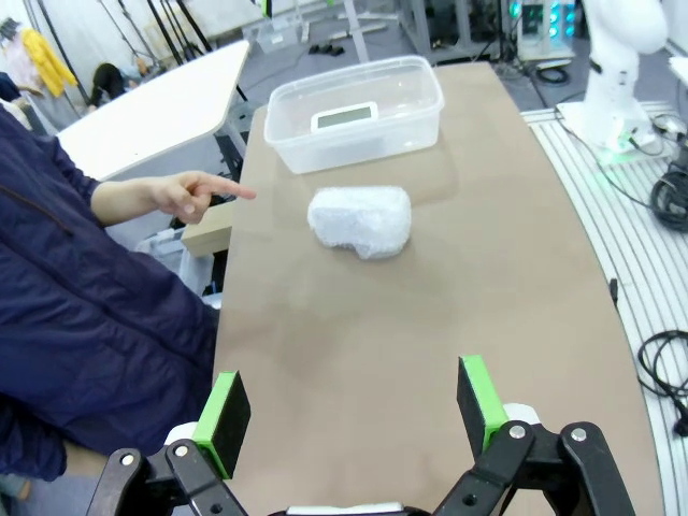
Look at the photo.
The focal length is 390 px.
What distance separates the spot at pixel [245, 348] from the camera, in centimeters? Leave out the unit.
56.6
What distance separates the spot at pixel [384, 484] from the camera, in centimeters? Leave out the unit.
41.9
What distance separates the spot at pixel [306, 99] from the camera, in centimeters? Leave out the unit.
77.5
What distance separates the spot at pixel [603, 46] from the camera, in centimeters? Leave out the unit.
59.8
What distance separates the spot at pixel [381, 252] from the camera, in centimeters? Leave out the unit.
57.9
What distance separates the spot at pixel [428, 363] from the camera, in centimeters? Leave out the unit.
49.1
